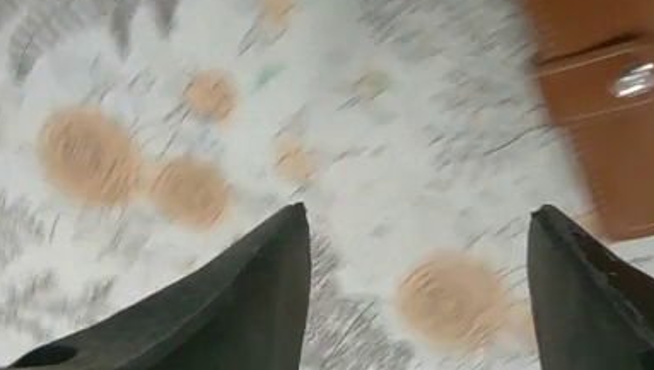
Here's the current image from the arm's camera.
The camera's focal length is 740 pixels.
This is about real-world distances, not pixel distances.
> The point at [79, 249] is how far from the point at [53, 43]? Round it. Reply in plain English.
About 8 cm, straight-line.
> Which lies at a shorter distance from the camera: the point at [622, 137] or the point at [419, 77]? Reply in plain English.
That's the point at [622, 137].
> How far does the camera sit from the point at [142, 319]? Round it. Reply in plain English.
Its depth is about 9 cm.
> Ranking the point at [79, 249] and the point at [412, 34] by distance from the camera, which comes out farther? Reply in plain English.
The point at [79, 249] is more distant.
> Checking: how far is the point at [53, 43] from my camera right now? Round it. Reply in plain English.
I'd say 27 cm.
